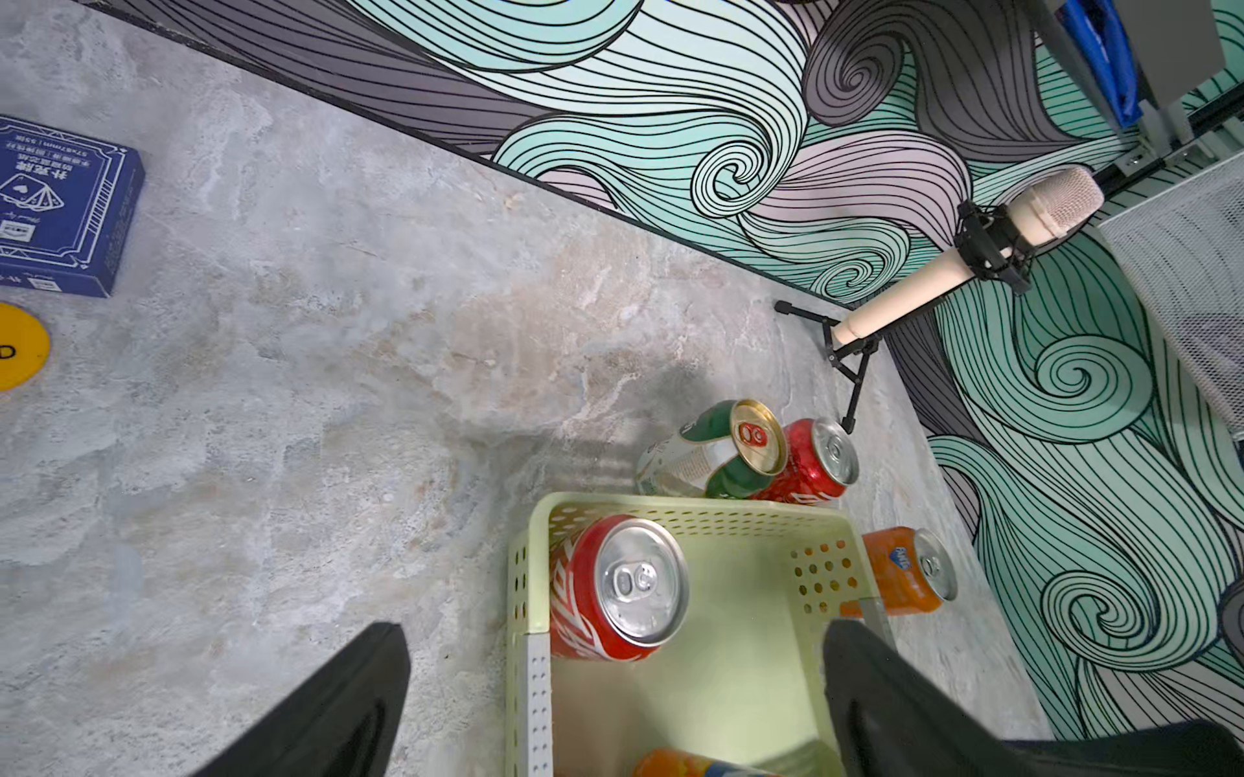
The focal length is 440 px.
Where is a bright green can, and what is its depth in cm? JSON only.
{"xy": [723, 457], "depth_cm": 29.5}
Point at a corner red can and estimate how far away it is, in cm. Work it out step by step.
Pixel: (619, 592)
Edges: (551, 587), (688, 587)
Size in pixels = 688 - 551 = 137 px
True size ≈ 6.9 cm
Depth = focal length × true size / size in pixels = 440 × 6.9 / 137 = 22.2 cm
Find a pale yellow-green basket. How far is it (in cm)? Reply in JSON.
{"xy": [723, 697], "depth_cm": 33.2}
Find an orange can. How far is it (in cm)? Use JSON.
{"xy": [913, 570], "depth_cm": 34.3}
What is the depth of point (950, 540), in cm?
61.6
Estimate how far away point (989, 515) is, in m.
0.687
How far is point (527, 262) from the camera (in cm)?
41.3
